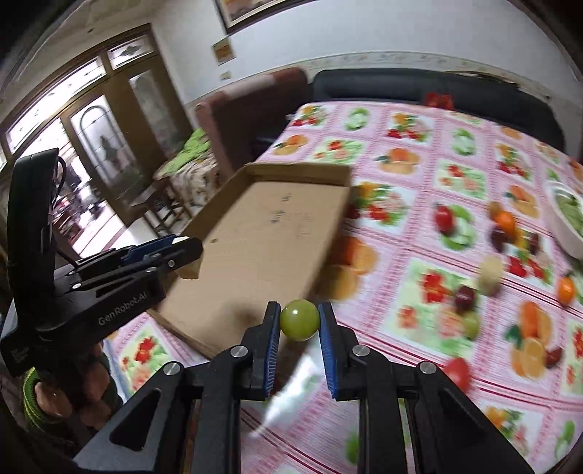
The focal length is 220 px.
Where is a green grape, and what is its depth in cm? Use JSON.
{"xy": [300, 316], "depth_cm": 10.7}
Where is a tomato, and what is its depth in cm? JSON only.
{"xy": [444, 218], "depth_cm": 22.5}
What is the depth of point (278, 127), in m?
1.335
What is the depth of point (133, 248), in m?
0.155
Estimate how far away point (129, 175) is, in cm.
220.8
